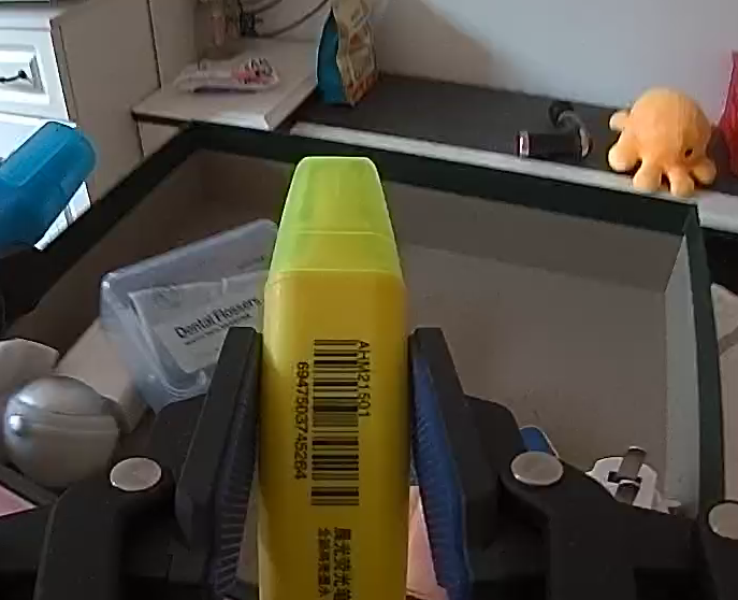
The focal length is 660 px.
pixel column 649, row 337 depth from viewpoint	30.3 cm
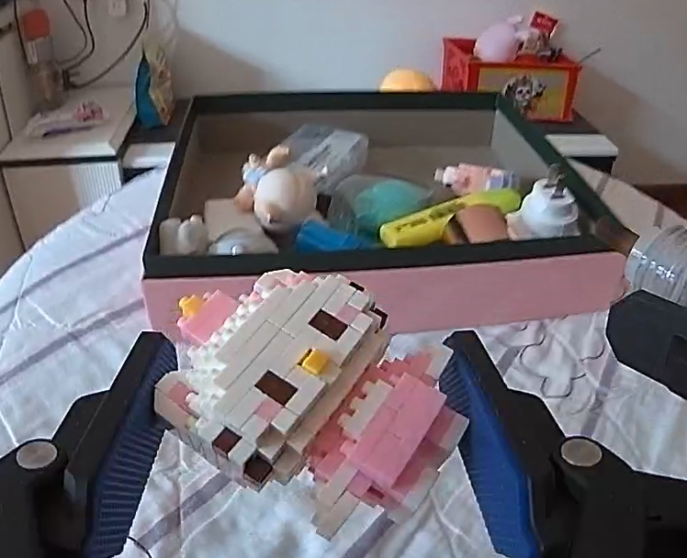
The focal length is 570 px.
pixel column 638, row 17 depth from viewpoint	142.1 cm
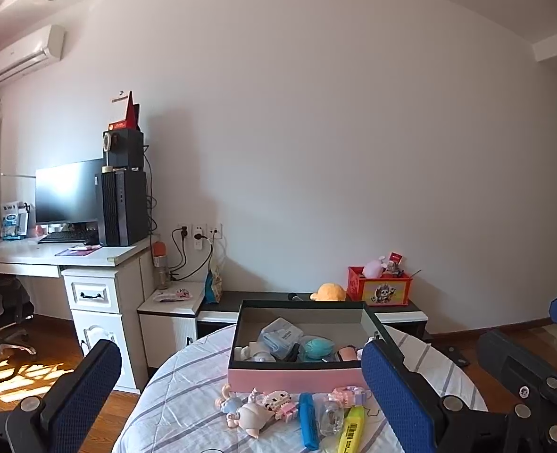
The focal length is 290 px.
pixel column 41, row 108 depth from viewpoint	142.3 cm
